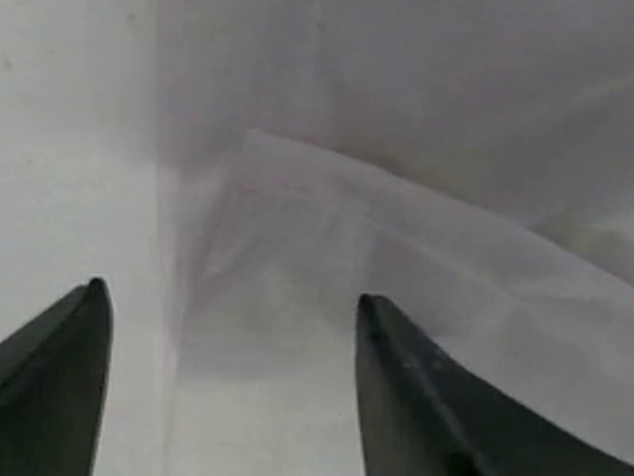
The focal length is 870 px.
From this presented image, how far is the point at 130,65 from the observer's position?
0.159 m

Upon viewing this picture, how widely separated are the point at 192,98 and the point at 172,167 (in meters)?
0.016

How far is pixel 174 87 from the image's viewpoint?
0.160 meters

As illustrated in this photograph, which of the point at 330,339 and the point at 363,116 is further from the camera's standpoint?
the point at 330,339

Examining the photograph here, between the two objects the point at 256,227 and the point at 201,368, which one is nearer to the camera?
the point at 256,227

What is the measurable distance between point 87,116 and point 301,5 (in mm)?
49

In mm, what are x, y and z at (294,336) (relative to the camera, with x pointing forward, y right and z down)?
(190, -5, 21)

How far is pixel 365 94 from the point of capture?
6.08 inches

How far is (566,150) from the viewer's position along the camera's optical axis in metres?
0.155

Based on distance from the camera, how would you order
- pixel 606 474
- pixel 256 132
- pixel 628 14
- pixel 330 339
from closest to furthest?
pixel 606 474, pixel 628 14, pixel 256 132, pixel 330 339

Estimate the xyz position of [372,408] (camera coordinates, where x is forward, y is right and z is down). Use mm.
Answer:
(128, 8, 25)

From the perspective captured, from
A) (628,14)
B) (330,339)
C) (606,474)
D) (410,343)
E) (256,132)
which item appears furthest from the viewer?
(330,339)

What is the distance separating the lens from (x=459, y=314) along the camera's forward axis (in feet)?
0.588

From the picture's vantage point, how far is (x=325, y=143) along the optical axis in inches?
6.35

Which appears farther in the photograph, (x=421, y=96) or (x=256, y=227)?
(x=256, y=227)

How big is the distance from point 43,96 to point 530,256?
0.324ft

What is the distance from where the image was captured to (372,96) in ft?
0.507

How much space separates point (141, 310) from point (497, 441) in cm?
12.2

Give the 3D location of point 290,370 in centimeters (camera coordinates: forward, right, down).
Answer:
(19.6, -0.6, 2.9)

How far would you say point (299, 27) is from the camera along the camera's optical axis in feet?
0.491

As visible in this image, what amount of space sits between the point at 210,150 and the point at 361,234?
0.111 ft

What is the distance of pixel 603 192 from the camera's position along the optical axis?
158mm
